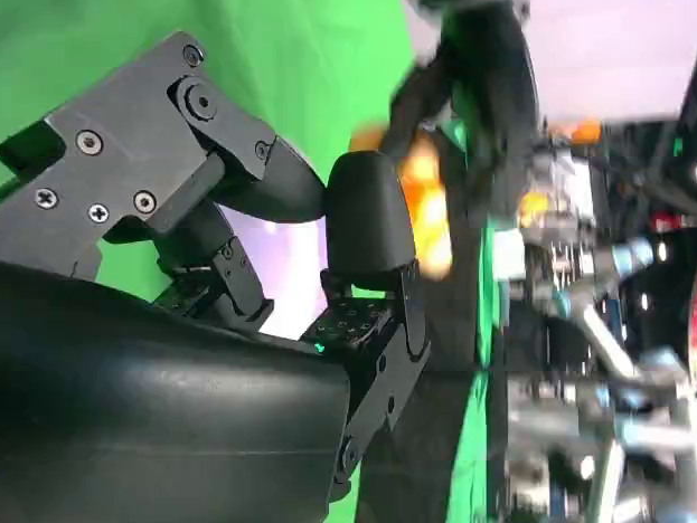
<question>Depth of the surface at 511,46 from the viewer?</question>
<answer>Roughly 0.194 m.</answer>
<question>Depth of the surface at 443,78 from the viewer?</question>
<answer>Roughly 0.220 m.</answer>
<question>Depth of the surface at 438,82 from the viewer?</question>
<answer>Roughly 0.220 m.</answer>
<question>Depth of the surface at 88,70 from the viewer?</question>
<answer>Roughly 0.196 m.</answer>
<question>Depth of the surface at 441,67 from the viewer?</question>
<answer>Roughly 0.221 m.</answer>
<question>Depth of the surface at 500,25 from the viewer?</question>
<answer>Roughly 0.195 m.</answer>
